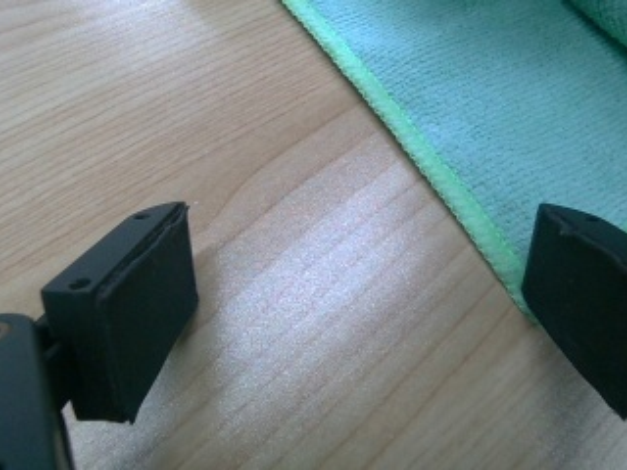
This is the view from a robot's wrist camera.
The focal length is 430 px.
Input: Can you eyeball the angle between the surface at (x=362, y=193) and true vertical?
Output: 90 degrees
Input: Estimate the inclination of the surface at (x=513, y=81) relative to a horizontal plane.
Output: 3 degrees
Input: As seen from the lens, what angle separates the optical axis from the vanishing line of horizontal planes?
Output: 65 degrees
